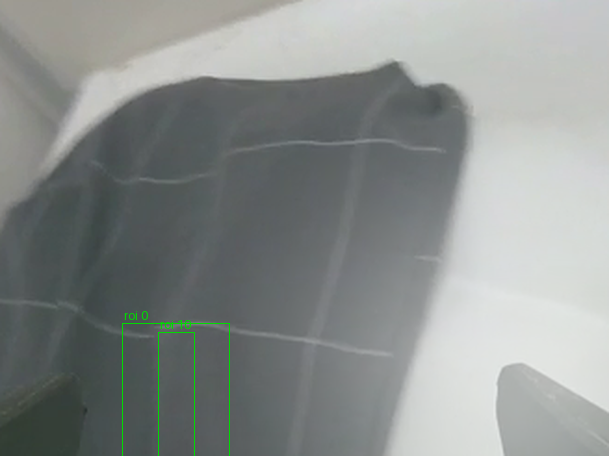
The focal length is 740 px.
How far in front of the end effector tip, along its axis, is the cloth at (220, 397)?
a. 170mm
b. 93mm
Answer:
b
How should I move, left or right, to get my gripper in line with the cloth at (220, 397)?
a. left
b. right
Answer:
a
